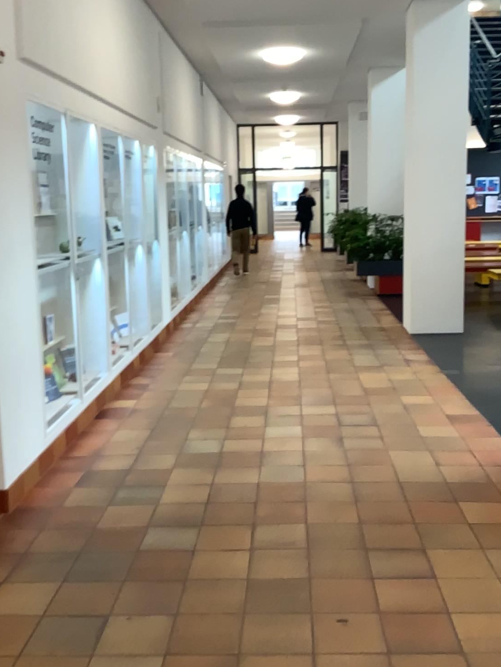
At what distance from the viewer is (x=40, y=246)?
4.42 meters

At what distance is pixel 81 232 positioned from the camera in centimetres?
497

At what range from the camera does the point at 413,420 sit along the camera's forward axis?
16.1 feet

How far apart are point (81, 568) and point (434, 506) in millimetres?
1684

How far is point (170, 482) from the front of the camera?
403 cm

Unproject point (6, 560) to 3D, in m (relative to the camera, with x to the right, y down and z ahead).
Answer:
(-1.04, 0.97, 3.22)

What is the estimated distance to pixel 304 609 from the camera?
9.15ft

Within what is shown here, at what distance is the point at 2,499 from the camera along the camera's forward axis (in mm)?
3817

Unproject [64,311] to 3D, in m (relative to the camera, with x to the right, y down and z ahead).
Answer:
(-1.21, -0.15, 4.79)

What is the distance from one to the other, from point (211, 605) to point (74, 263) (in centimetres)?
275

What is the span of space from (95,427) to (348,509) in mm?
2038

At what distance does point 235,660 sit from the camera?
8.22 ft

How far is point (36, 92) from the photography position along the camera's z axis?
160 inches

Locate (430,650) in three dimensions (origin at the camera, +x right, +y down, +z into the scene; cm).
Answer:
(61, 107, 252)

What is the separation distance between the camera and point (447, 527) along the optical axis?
3.41 metres

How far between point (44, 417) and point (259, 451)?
1.29 meters
